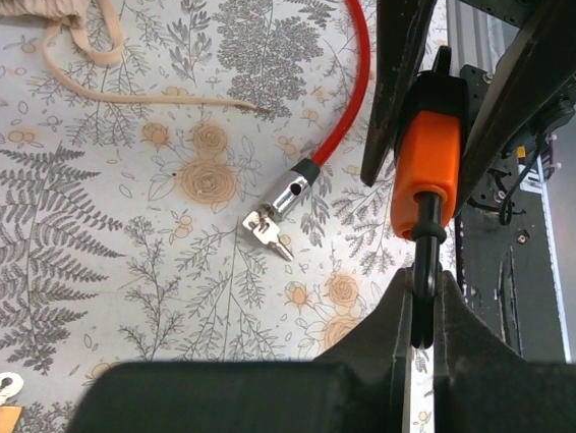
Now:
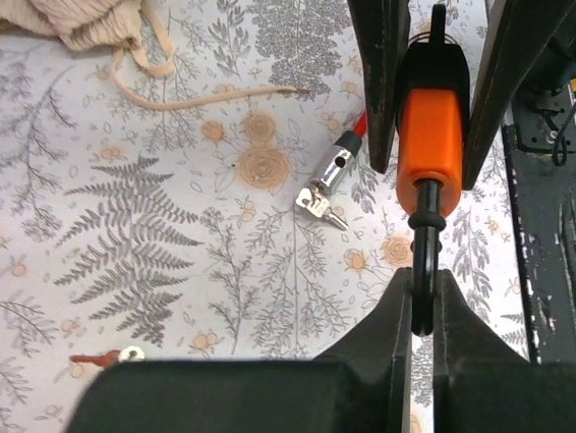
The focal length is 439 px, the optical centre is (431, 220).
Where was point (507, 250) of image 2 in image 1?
hidden
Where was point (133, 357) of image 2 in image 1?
[7, 386]
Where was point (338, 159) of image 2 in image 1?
[294, 185]
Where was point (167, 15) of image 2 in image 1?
[121, 2]
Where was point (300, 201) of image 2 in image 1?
[247, 223]
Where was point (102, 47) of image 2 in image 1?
[34, 18]
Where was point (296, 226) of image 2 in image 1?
[237, 250]
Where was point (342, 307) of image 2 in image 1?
[277, 343]
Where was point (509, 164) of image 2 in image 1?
[458, 216]
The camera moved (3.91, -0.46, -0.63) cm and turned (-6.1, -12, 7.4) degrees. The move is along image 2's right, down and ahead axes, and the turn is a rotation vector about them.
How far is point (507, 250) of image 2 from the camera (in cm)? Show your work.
In image 1: hidden, so can't triangulate
Depth by eye ≈ 42.0 cm
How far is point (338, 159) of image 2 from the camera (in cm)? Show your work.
In image 1: (294, 185)
Lens distortion: small
Without the rotation = (294, 185) rotated by (6.1, 12, -7.4) degrees = (383, 152)
Disparity in x = 383 − 338 = 45 px
Pixels from centre = 383 − 431 = -48 px
Depth = (focal length × move right − pixels from centre × move ahead) / disparity = (439 × 3.91 − (-48) × (-0.63)) / 45 = (1716.49 − 30.24) / 45 = 1686.25 / 45 = 37.5 cm
